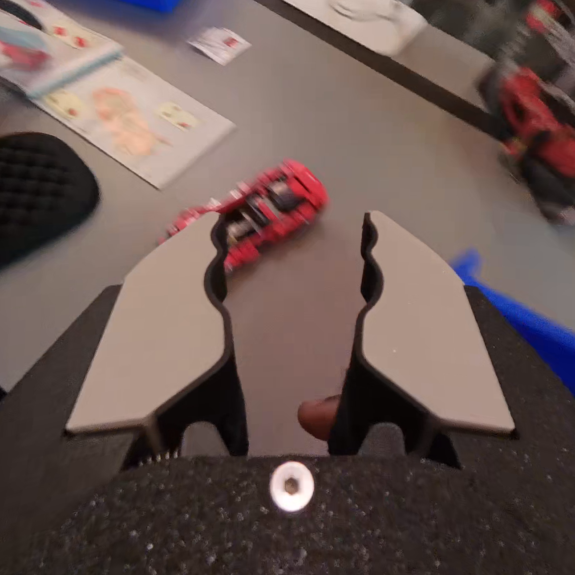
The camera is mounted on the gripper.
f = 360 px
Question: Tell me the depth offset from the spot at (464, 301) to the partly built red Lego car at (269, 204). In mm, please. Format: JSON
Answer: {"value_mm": 273}

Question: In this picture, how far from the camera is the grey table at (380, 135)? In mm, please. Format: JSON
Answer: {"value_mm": 440}

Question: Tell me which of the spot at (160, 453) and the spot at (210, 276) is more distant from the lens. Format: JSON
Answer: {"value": "spot at (210, 276)"}

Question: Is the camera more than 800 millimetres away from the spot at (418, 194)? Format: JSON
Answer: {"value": false}

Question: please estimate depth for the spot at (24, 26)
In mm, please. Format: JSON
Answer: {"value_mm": 346}

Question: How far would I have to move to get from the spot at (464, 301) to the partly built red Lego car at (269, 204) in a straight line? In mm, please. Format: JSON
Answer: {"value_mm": 294}

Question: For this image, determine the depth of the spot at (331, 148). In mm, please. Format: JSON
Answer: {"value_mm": 420}

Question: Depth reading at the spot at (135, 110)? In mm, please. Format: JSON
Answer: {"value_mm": 398}

